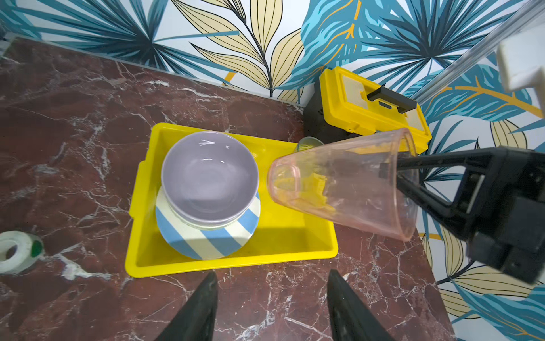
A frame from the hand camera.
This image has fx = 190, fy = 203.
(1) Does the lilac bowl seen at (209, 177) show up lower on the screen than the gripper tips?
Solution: nope
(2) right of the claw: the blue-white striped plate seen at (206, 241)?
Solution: nope
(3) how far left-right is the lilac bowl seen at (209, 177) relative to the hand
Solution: left by 11.6 cm
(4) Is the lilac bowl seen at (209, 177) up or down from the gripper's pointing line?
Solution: down
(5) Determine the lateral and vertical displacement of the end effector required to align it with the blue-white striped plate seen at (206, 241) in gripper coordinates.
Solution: left by 12.2 cm, down by 19.0 cm
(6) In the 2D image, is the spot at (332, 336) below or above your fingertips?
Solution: below
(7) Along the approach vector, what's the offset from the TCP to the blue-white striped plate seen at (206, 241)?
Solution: 20.8 cm
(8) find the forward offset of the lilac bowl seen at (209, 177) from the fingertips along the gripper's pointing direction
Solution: 26.1 cm
